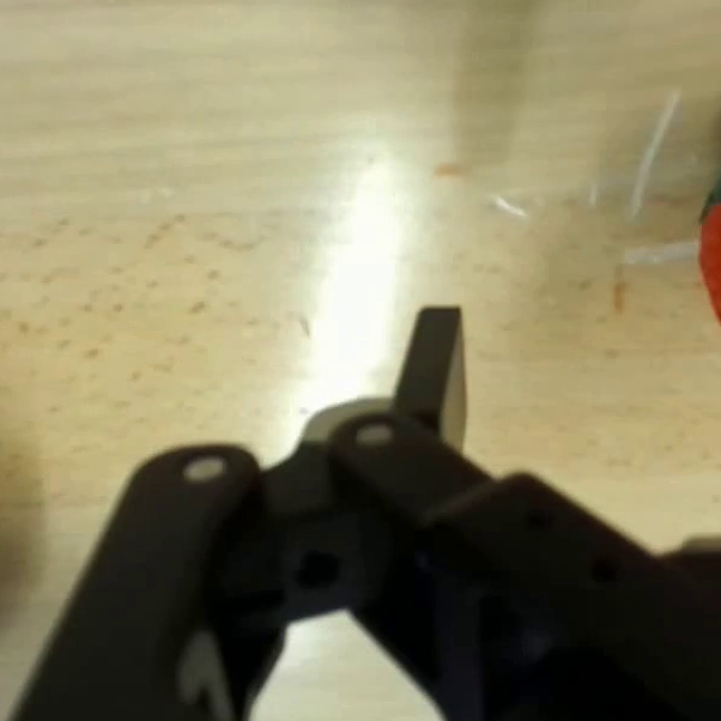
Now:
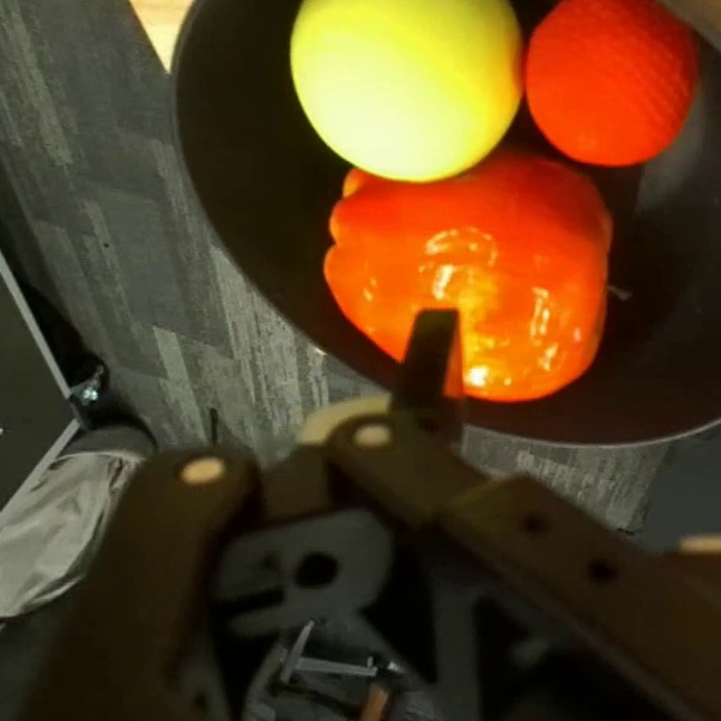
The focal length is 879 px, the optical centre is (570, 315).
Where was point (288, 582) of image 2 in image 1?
on the gripper
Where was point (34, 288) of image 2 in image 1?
out of view
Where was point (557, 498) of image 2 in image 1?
on the gripper
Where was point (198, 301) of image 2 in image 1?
out of view
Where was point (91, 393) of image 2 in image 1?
out of view
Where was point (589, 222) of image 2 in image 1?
out of view
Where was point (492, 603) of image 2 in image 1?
on the gripper
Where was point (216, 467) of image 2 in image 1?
on the gripper
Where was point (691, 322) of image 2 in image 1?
out of view
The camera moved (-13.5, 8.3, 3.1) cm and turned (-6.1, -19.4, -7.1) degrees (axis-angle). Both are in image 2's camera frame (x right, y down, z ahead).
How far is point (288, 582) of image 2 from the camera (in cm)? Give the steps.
In image 1: it moves with the camera, so can't triangulate
Depth by eye: about 10.4 cm
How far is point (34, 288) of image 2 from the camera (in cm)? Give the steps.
In image 1: out of view, so can't triangulate
Depth by eye: about 208.4 cm
